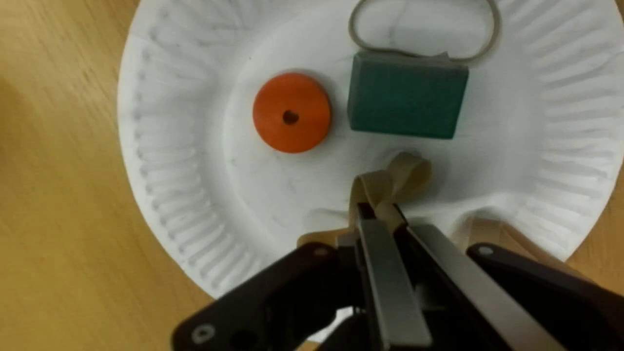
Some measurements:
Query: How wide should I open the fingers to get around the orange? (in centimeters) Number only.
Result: 3.8
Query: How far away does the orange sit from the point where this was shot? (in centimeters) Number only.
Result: 17.2
